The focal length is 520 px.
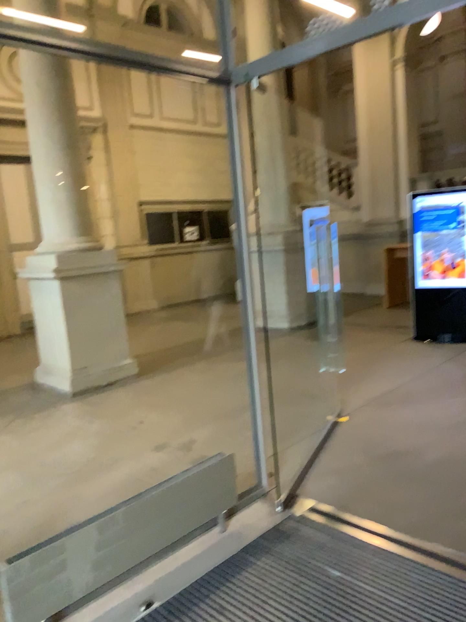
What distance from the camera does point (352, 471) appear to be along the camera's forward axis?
10.5 feet

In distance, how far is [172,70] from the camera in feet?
8.05

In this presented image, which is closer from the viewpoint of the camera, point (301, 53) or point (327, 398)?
point (301, 53)

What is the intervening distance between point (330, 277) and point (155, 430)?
6.04ft

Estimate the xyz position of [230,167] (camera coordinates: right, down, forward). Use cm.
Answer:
(-2, -76, 279)

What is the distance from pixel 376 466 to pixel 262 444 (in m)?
0.72

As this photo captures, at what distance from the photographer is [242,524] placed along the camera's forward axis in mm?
2703

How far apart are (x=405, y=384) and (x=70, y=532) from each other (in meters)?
3.45

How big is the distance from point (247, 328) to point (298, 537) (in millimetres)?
1100

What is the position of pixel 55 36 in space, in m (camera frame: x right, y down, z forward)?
(-0.70, -1.07, 2.03)

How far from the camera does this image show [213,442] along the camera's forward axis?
383 centimetres

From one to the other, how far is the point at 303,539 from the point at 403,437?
1.38 m

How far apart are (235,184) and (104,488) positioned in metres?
2.03

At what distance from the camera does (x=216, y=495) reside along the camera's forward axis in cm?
262

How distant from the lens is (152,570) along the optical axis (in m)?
2.38

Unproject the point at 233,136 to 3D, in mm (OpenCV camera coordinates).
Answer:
(-5, -932, 2783)

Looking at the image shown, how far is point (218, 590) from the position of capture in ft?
7.27

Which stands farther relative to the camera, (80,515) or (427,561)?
(80,515)

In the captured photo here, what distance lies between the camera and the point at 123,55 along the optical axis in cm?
226

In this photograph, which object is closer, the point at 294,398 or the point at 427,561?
the point at 427,561

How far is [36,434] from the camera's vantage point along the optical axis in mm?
4277

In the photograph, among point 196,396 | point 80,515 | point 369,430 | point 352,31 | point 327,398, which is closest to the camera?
point 352,31

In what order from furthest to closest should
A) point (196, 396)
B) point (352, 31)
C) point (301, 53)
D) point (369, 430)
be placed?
point (196, 396) → point (369, 430) → point (301, 53) → point (352, 31)
